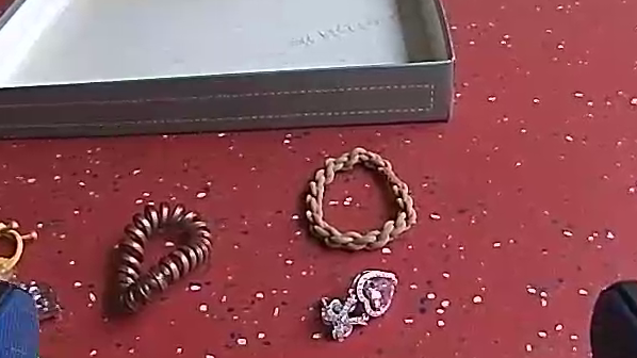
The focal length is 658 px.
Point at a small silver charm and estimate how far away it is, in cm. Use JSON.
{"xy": [360, 303], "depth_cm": 24.1}
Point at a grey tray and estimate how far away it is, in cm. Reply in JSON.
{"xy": [202, 105], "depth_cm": 34.2}
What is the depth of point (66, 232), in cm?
29.6
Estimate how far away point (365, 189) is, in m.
0.307
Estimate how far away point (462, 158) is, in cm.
31.9
